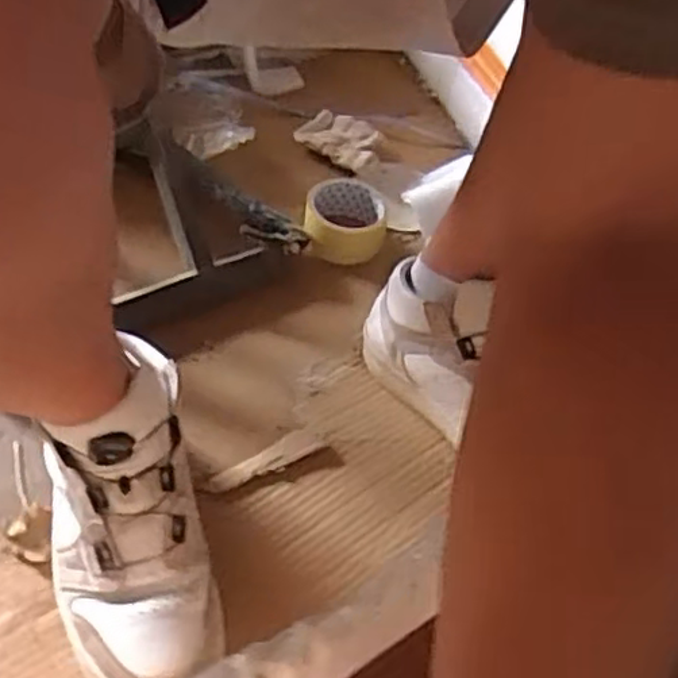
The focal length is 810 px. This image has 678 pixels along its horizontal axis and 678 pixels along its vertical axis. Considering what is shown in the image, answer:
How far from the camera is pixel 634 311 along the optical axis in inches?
10.33

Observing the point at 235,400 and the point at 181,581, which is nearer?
the point at 181,581

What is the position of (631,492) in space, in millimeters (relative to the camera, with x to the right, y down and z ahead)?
(91, 48, 256)

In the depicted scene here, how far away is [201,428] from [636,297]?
1.599ft

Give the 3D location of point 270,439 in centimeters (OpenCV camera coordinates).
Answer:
(-6.1, 8.9, 72.1)

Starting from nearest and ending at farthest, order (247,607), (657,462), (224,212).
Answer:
(657,462)
(247,607)
(224,212)

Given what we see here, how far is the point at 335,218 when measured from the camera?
2.897 ft

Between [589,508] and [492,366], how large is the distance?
2.33 inches

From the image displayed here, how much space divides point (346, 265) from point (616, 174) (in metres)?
0.61

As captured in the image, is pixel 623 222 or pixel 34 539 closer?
pixel 623 222

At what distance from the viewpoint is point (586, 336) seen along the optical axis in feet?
0.88

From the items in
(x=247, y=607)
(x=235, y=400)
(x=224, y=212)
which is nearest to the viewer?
(x=247, y=607)

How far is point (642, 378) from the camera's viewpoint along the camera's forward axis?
260 millimetres

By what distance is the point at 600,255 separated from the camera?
10.54 inches

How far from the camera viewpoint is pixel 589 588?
0.25m

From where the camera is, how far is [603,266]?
0.27 meters

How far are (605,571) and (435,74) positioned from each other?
0.95m

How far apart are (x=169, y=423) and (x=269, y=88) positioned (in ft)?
2.06

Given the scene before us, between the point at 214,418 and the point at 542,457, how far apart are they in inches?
18.73

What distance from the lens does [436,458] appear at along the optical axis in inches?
28.62

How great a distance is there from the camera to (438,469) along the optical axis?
2.365 feet

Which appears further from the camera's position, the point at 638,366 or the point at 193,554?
the point at 193,554

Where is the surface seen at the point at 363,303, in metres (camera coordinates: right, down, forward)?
(0.027, -0.038, 0.870)
